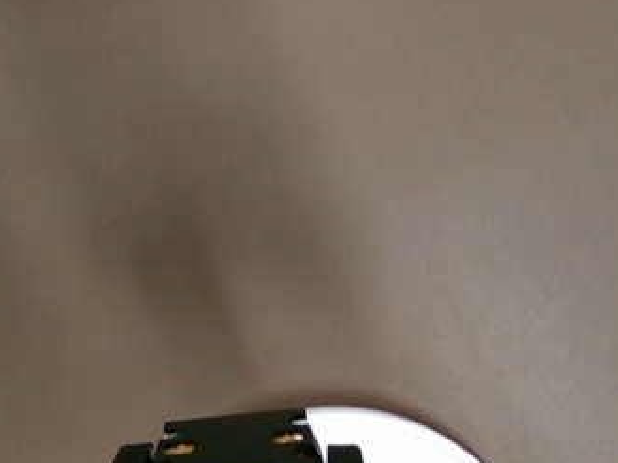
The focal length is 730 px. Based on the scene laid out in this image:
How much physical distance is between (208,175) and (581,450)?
21.3 centimetres

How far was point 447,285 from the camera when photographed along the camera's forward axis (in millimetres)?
339

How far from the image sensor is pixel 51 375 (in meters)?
0.352

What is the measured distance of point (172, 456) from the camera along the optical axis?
145 mm

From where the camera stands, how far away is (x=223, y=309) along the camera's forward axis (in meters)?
0.347

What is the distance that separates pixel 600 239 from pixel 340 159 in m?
0.124

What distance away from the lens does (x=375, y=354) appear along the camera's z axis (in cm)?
34.1

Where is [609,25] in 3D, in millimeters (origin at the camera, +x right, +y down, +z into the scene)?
(138, -95, 337)

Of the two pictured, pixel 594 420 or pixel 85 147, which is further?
pixel 85 147

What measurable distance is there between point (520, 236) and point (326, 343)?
10.2cm

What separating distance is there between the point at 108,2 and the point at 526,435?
0.287 m

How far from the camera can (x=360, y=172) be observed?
1.129 feet

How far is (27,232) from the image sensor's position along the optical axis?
356mm

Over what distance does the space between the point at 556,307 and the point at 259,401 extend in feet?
0.472

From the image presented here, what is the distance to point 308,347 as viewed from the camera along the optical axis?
343 mm

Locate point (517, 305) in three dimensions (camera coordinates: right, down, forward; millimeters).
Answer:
(95, 34, 336)

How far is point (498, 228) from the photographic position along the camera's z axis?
13.32 inches

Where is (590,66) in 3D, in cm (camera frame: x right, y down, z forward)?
(12.9, -7.6, 33.7)

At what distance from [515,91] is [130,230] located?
193mm
